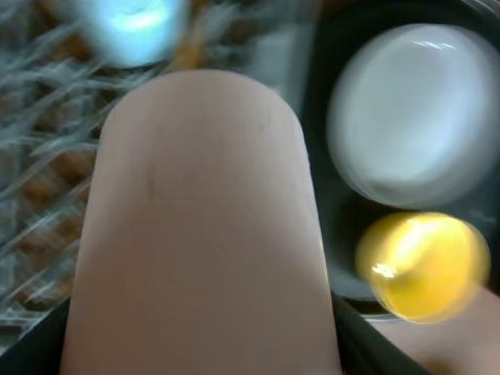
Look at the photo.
Please estimate the fingertips' distance from the yellow bowl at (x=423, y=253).
=> 0.405 meters in a straight line.
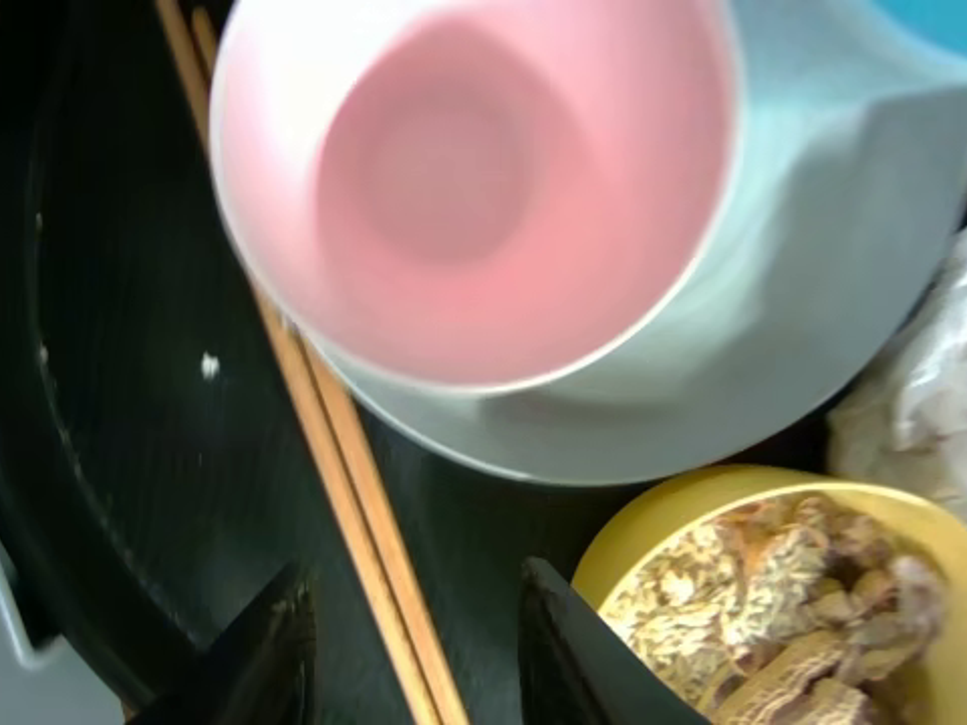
Please estimate the fingertips' distance from the pink cup.
=> 0.121 meters in a straight line.
